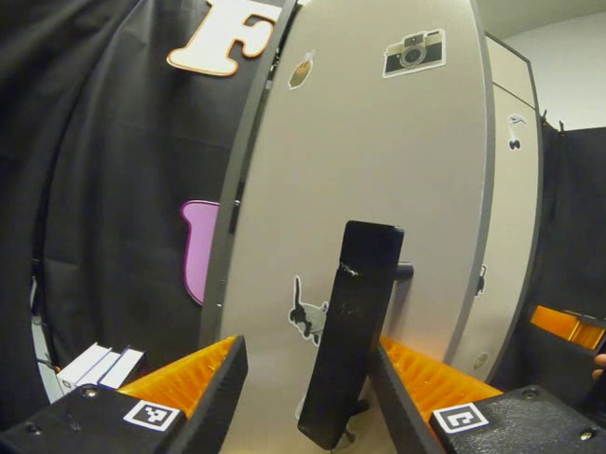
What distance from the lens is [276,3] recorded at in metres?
0.564

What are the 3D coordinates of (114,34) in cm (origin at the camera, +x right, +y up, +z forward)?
(-44.8, 49.3, 44.2)

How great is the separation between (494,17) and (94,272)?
2628 mm

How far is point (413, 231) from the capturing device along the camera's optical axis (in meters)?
0.137

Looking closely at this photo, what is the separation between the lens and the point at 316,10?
0.855 feet

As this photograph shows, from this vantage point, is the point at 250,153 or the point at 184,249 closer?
the point at 250,153

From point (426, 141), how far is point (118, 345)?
0.758m

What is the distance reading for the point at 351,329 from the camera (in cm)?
12.4

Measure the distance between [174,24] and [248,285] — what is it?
0.720 metres

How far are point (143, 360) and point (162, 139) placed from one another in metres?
0.512

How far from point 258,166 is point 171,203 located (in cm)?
37.4

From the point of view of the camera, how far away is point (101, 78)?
456mm

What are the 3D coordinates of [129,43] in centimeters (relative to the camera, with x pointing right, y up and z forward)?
(-41.5, 47.9, 48.0)

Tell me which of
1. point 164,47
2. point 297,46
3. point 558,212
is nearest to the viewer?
point 297,46

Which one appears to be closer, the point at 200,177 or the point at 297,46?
the point at 297,46

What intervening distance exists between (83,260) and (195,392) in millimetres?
584

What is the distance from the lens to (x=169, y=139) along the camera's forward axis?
1.839ft

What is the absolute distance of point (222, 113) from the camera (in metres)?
0.579

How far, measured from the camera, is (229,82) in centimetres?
57.2

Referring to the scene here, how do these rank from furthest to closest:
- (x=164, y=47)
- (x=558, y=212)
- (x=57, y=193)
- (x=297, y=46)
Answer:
(x=558, y=212) > (x=164, y=47) > (x=57, y=193) > (x=297, y=46)

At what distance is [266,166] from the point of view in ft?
0.881

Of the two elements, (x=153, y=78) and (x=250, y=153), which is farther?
(x=153, y=78)

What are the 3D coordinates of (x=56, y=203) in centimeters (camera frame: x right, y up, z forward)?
(-49.5, 4.3, 44.2)
